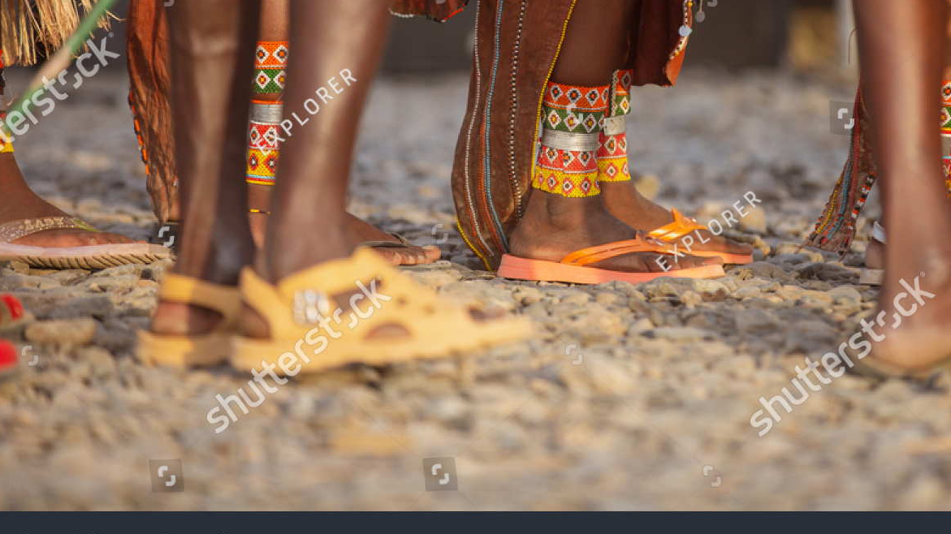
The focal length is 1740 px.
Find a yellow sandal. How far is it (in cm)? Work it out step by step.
Pixel: (369, 312)
Edge pixels: (243, 302), (533, 326)
Size in the image = √((533 - 243)² + (326 - 302)²) = 291 px
Actual size ≈ 26.0 cm
Depth = focal length · actual size / size in the image = 1740 · 26.0 / 291 = 155.5 cm
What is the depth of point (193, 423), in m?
1.512
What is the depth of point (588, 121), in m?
2.023
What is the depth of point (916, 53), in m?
1.601
